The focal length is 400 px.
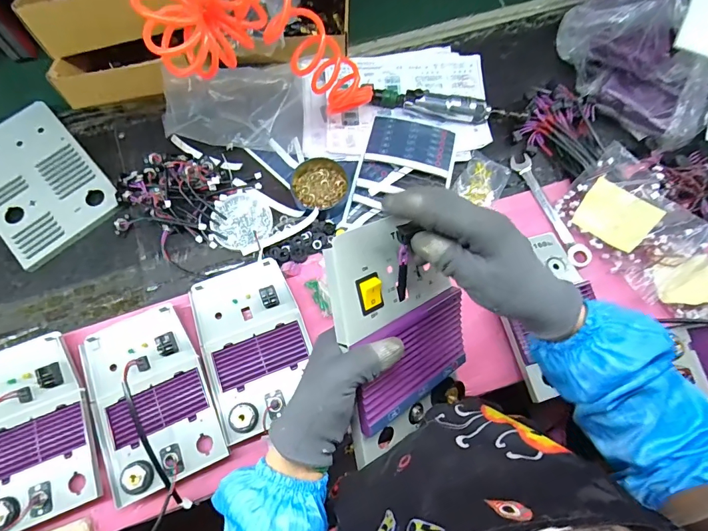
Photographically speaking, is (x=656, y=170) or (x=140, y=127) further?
(x=140, y=127)

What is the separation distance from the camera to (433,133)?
722 mm

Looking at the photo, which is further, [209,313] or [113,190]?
[113,190]

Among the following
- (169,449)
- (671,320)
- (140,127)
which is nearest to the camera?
(169,449)

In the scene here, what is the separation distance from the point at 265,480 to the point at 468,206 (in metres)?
0.270

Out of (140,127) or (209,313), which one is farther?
(140,127)

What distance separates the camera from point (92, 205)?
666 mm

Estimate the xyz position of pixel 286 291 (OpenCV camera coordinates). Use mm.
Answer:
(-102, 40, 608)

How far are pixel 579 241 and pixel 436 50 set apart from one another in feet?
1.502

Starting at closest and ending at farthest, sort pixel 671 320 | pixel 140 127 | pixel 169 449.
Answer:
1. pixel 169 449
2. pixel 671 320
3. pixel 140 127

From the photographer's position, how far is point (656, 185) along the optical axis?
2.051ft

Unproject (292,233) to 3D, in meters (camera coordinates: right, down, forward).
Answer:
(-0.101, -0.052, 0.660)

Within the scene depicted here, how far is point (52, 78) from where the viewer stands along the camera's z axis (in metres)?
0.611

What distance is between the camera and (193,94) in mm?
598

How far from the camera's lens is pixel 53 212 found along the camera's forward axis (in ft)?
2.166

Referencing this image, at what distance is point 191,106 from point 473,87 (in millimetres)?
501

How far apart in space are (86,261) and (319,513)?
56.1 cm

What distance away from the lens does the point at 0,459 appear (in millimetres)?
549

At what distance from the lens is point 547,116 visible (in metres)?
0.724

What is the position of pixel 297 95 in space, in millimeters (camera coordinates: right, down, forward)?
(-103, -311, 733)

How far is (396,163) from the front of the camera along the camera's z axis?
2.297 feet

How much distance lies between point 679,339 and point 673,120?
14.58 inches

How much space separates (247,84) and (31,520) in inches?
26.65
